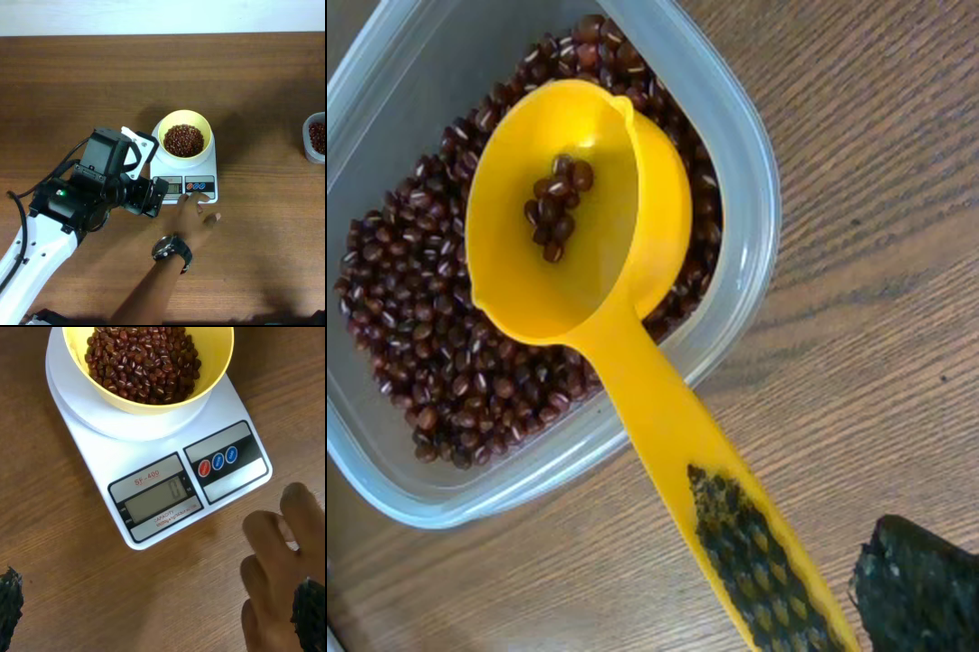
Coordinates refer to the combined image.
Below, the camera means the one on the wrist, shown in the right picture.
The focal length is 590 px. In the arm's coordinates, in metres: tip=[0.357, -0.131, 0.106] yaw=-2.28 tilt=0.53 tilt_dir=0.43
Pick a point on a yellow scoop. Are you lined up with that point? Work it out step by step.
Yellow scoop: pixel (579, 216)
Spot straight below the gripper: (660, 466)
Gap right in the picture ≈ -0.046 m
Gap up in the picture ≈ 0.049 m
Picture right, in the arm's axes = (cos(yaw), sin(yaw)) = (cos(-2.28), sin(-2.28)) = (-0.651, -0.759)
Picture up, in the arm's axes = (-sin(yaw), cos(yaw)) = (0.759, -0.651)
Move = gap right · picture right + gap up · picture up = -0.046 · (-0.651, -0.759) + 0.049 · (0.759, -0.651) = (0.067, 0.003) m
New position = tip + move = (0.357, -0.131) + (0.067, 0.003) = (0.424, -0.128) m
Length of the move = √(0.067² + 0.003²) = 0.067 m
Lined up (within 0.02 m)? 0.067 ≥ 0.02, so no
